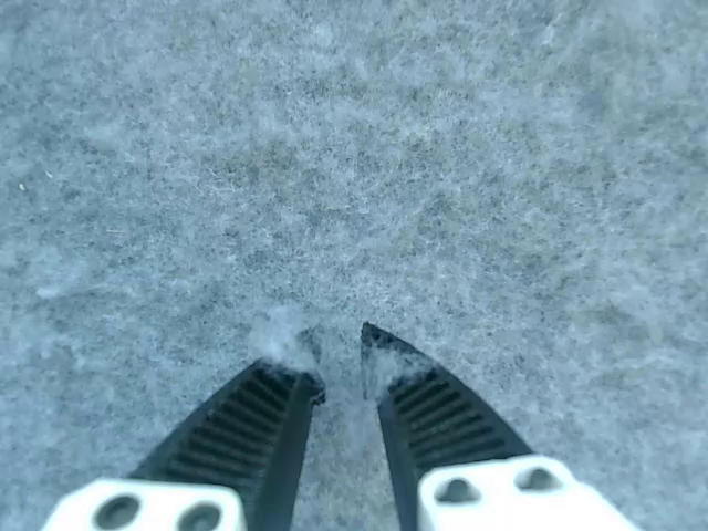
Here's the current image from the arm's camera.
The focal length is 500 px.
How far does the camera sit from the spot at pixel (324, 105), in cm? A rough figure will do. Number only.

14

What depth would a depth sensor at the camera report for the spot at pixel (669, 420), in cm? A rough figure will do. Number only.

13

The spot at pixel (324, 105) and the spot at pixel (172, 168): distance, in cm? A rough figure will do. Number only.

5

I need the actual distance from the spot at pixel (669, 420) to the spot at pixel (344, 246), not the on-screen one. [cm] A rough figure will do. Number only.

9

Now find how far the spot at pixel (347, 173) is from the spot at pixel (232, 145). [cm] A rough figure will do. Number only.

3

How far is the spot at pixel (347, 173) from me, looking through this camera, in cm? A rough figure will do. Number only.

14

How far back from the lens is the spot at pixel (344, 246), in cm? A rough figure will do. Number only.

14

